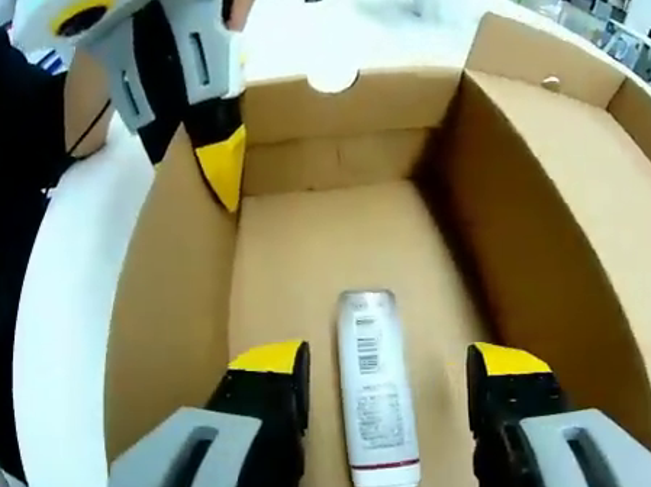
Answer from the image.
Operator: From where this photo was taken, how far away is the spot at pixel [593, 265]?
Robot: about 8.0 cm
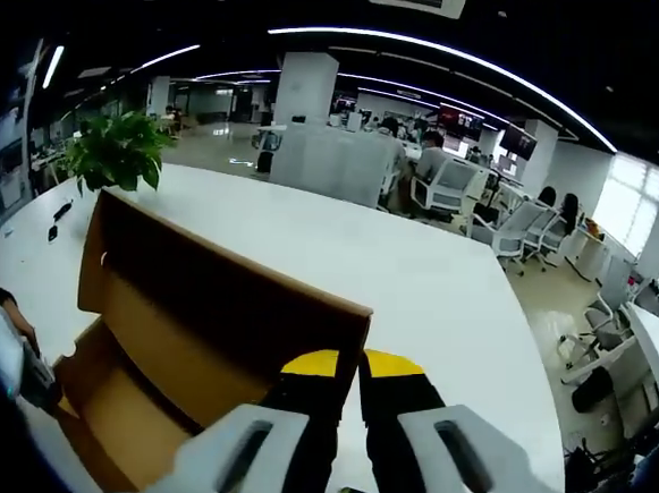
Operator: From where this photo was taken, how far away is the spot at pixel [233, 98]?
Robot: about 464.4 cm
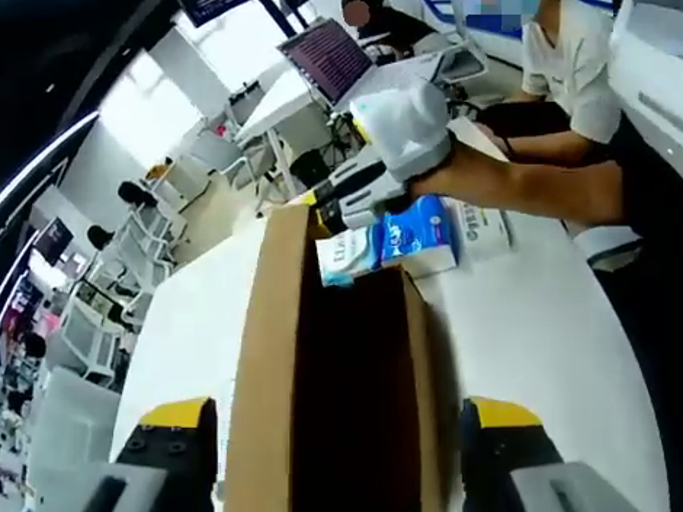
Operator: From where this photo was taken, how far away is the spot at pixel [409, 101]?
Robot: about 19.8 cm
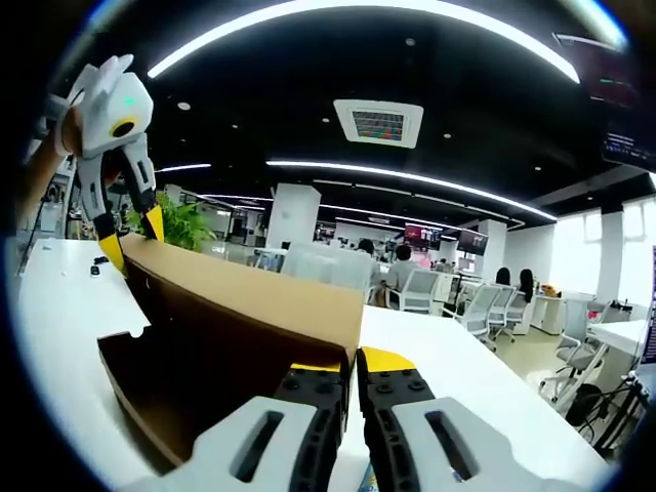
Operator: From where this photo was taken, how far away is the spot at pixel [397, 316]?
Robot: about 89.3 cm
